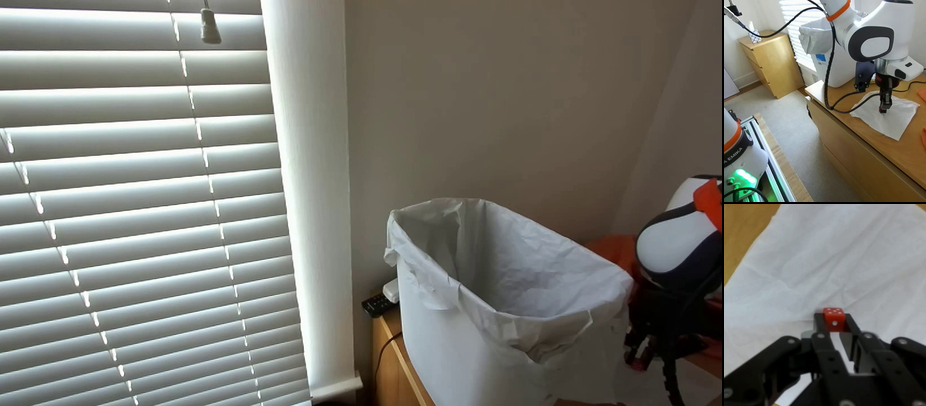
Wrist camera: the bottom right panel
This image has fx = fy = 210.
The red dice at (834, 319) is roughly 15 millimetres across.
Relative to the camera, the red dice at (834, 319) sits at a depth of 156 millimetres.
